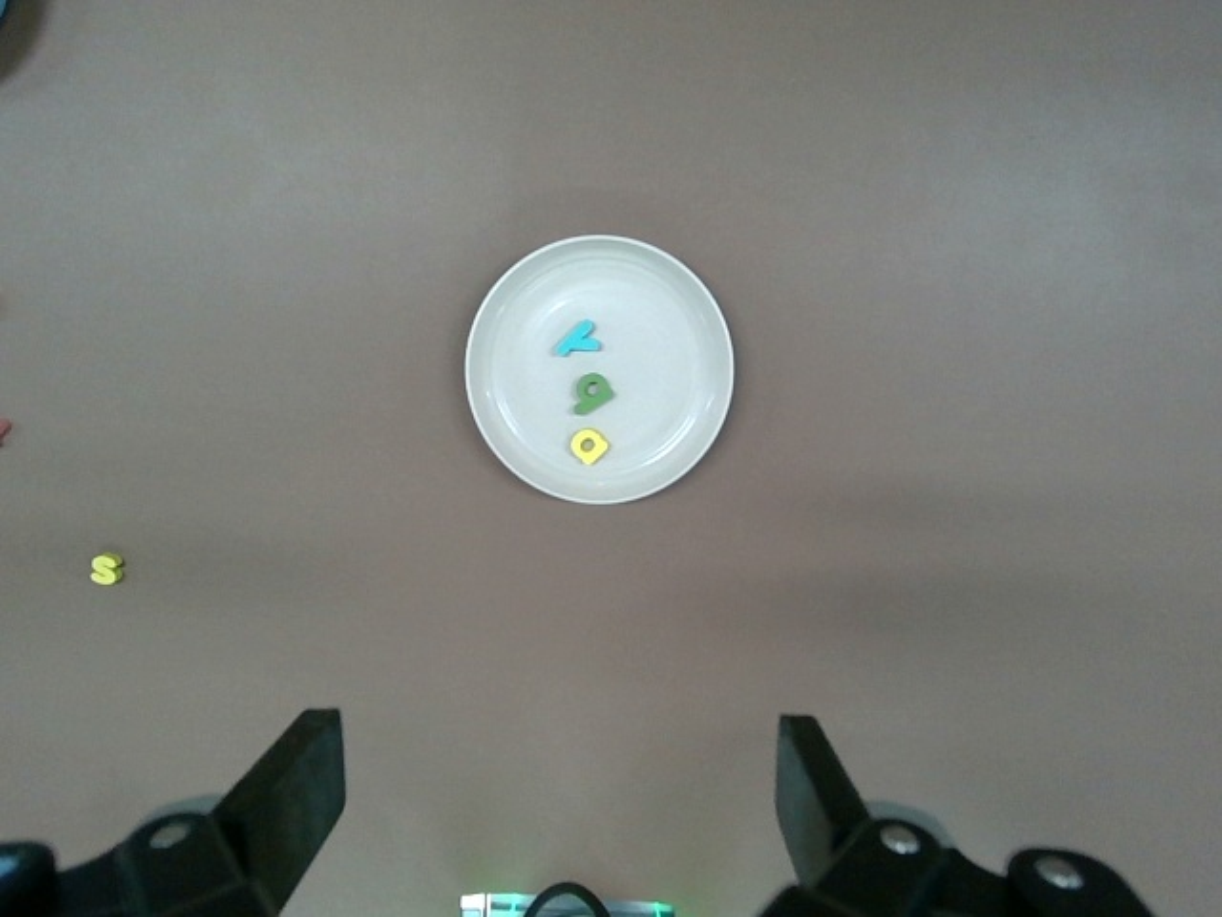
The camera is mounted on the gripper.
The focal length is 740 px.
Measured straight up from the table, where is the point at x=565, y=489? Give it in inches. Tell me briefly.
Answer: Its height is 0.7 inches.
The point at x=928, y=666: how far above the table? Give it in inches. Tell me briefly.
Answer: Its height is 0.0 inches.
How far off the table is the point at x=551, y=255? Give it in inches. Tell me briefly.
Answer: Its height is 0.8 inches.
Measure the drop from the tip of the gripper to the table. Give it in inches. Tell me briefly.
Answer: The tips are 16.7 inches up.
